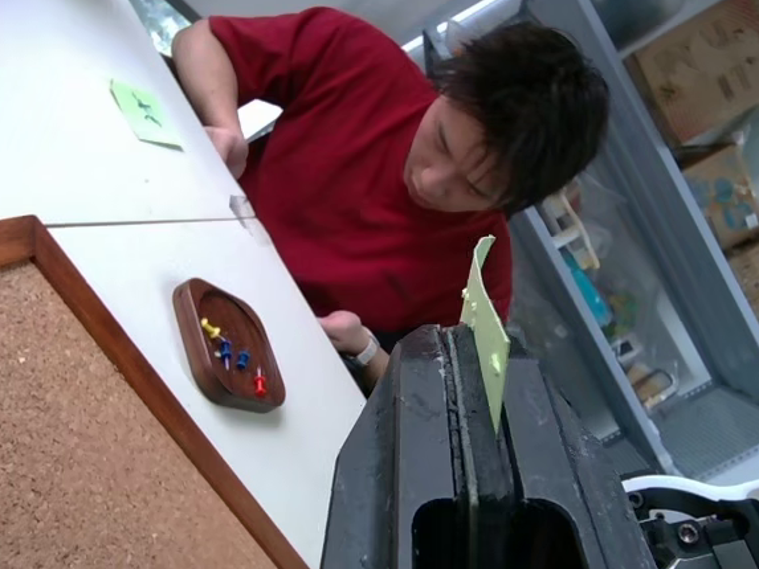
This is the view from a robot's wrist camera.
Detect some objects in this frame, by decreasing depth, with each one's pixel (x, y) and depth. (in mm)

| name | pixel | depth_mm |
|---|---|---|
| white wristwatch | [362, 360] | 761 |
| brown wooden tray | [195, 299] | 344 |

